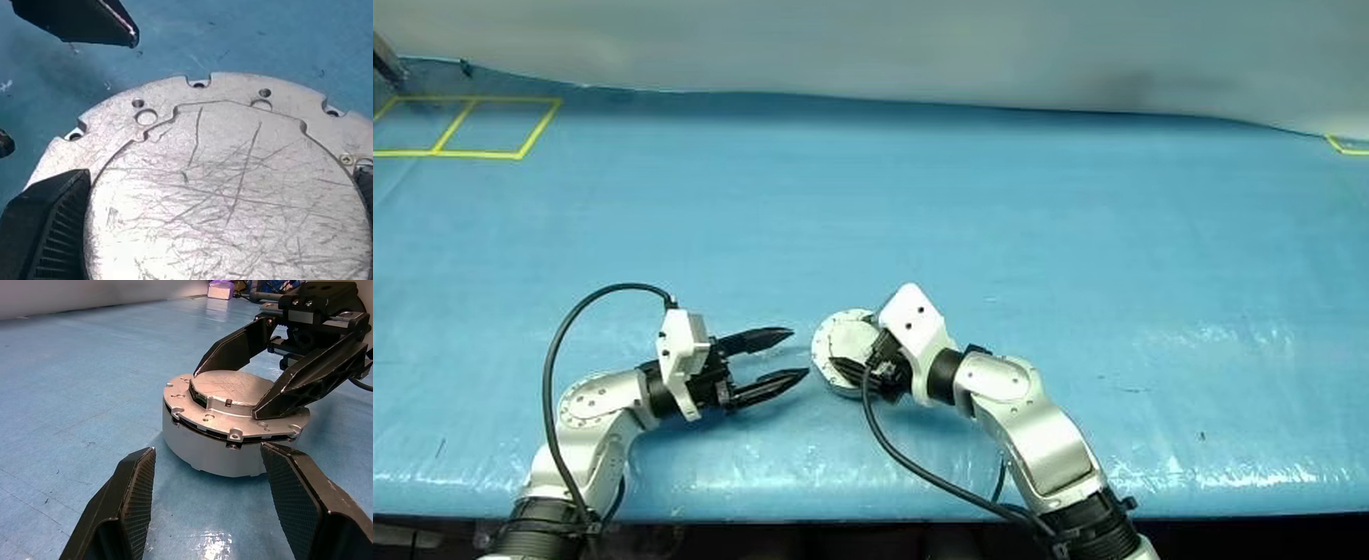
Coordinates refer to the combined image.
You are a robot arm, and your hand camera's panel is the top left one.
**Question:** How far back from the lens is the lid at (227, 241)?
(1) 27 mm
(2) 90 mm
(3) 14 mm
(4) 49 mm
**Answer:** 2

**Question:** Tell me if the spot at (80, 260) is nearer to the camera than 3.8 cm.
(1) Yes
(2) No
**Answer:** 2

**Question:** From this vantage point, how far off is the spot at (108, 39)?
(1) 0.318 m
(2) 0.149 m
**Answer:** 2

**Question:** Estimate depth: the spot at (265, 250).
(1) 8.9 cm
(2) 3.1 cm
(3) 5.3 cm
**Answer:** 1

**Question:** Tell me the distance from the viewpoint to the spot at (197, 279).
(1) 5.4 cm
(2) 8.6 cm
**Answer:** 2

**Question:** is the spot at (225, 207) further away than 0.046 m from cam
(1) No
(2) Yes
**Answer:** 2

